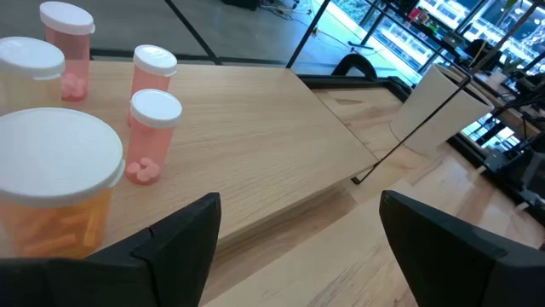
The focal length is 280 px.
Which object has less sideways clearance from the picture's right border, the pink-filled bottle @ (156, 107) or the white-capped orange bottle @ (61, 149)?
the pink-filled bottle
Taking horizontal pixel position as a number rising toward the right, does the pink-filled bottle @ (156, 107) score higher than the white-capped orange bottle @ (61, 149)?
yes
